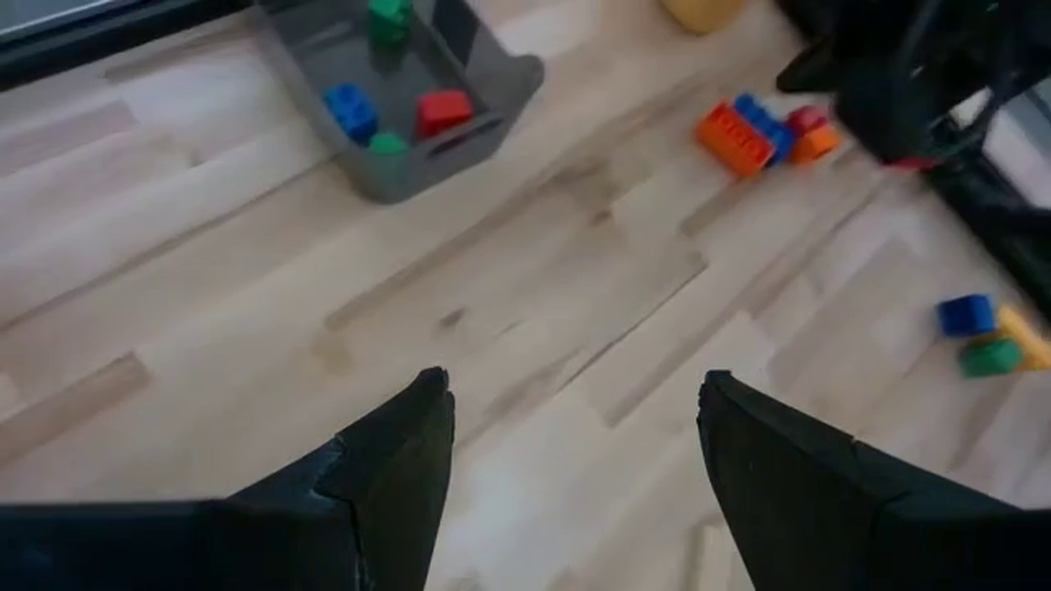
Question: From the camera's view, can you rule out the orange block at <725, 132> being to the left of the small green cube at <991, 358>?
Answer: No.

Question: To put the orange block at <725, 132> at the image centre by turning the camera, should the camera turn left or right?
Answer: Right.

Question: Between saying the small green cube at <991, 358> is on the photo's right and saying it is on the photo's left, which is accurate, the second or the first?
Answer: The first.

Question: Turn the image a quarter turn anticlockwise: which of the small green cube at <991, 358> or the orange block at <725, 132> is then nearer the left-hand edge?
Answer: The orange block.

